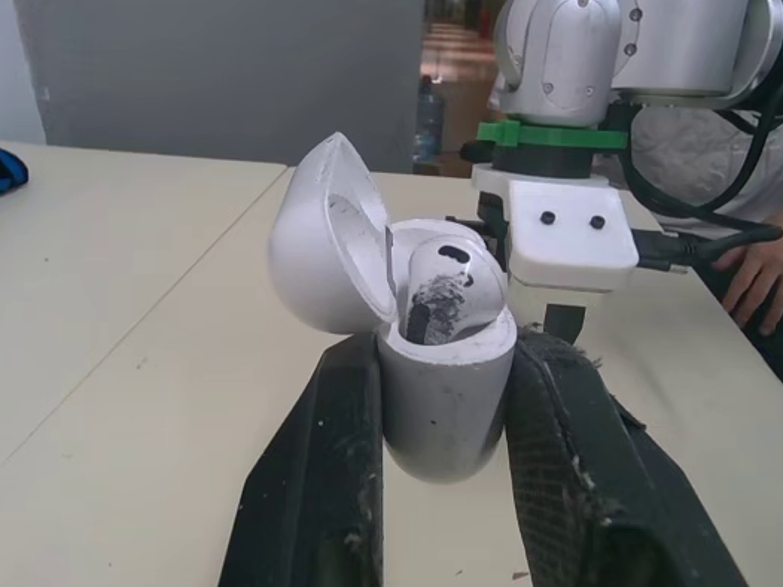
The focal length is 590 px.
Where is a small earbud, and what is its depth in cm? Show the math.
Position in the image: (456, 279)
Endpoints: (453, 340), (459, 237)
Apparent size = sqrt((459 - 453)**2 + (340 - 237)**2) = 103 px
Actual size ~ 1.5 cm
Depth = focal length * actual size / apparent size = 590 * 1.5 / 103 = 8.6 cm
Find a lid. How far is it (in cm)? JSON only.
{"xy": [329, 242], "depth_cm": 7.9}
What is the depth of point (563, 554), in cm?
6.6
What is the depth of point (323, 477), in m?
0.063
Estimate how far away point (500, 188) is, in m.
0.269
